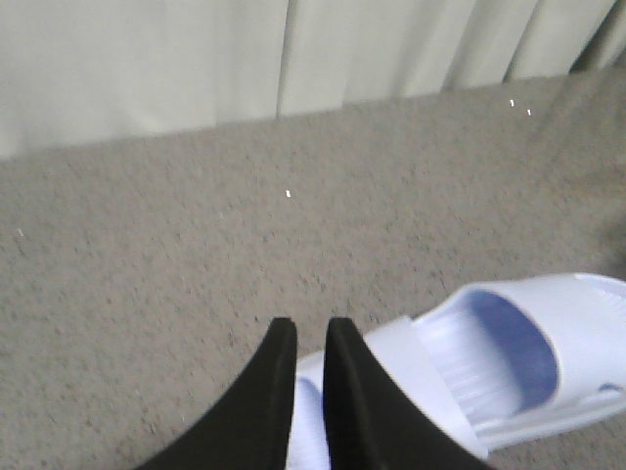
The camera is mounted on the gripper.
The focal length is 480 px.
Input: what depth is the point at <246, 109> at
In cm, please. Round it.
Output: about 52 cm
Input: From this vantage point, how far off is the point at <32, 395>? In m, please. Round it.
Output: about 0.30 m
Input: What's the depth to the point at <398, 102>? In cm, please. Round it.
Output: about 64 cm
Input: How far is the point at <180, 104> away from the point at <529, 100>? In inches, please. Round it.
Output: about 20 in
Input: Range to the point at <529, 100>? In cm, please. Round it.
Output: about 72 cm
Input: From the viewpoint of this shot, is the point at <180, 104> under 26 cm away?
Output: no
